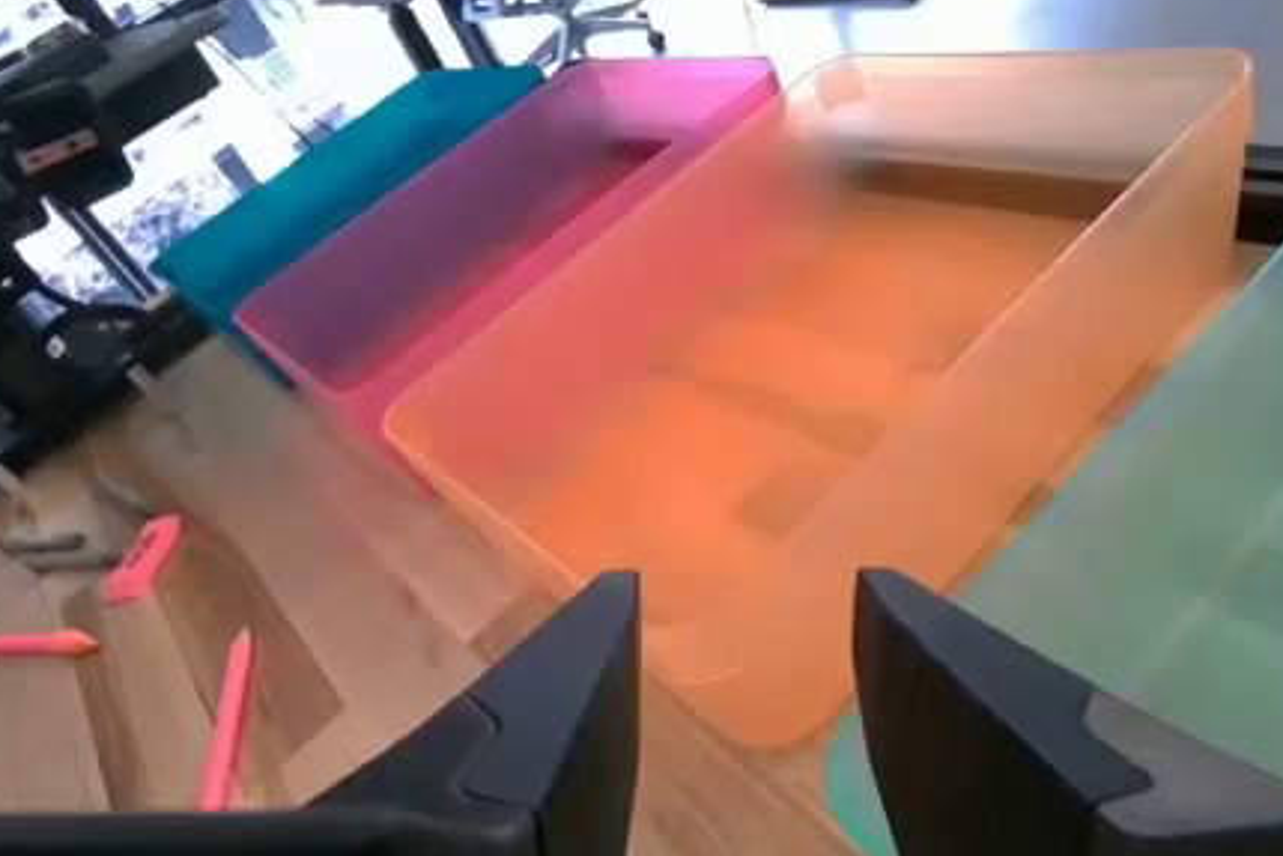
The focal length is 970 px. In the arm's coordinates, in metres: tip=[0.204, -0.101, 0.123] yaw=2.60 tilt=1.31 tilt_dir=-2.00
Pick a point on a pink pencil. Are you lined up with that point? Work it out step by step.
Pink pencil: at (234, 705)
Spot straight below the gripper: below the image
Error right in the image ≈ -0.249 m
Error up in the image ≈ 0.156 m
Image right, in the arm's axes = (cos(yaw), sin(yaw)) = (cos(2.60), sin(2.60)) = (-0.857, 0.516)
Image up, in the arm's axes = (-sin(yaw), cos(yaw)) = (-0.516, -0.857)
Move = error right * image right + error up * image up = -0.249 * (-0.857, 0.516) + 0.156 * (-0.516, -0.857) = (0.133, -0.262) m
Goal = tip + move = (0.204, -0.101) + (0.133, -0.262) = (0.337, -0.363) m
Length of the move = sqrt(0.133^2 + (-0.262)^2) = 0.294 m
Lined up (within 0.02 m)? 0.294 >= 0.02, so no
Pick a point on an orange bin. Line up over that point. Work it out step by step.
Orange bin: at (777, 401)
Spot straight below the gripper: below the image
Error right in the image ≈ -0.022 m
Error up in the image ≈ 0.229 m
Image right, in the arm's axes = (cos(yaw), sin(yaw)) = (cos(2.60), sin(2.60)) = (-0.857, 0.516)
Image up, in the arm's axes = (-sin(yaw), cos(yaw)) = (-0.516, -0.857)
Move = error right * image right + error up * image up = -0.022 * (-0.857, 0.516) + 0.229 * (-0.516, -0.857) = (-0.099, -0.208) m
Goal = tip + move = (0.204, -0.101) + (-0.099, -0.208) = (0.105, -0.309) m
Length of the move = sqrt((-0.099)^2 + (-0.208)^2) = 0.230 m
Lined up before the move (within 0.02 m)? 0.230 >= 0.02, so no
